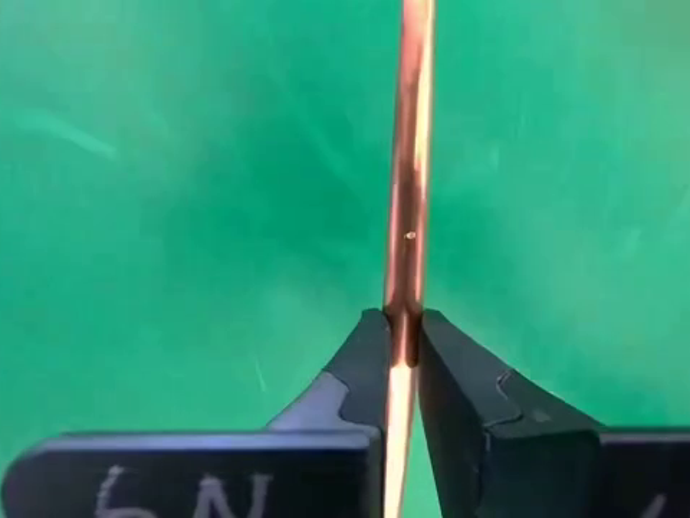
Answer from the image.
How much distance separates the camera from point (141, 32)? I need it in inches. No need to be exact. about 6in
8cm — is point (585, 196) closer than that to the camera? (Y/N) N
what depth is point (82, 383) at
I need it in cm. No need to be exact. about 17cm
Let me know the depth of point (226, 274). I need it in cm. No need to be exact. about 16cm
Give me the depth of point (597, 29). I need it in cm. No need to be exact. about 15cm
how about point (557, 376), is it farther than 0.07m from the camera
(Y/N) Y
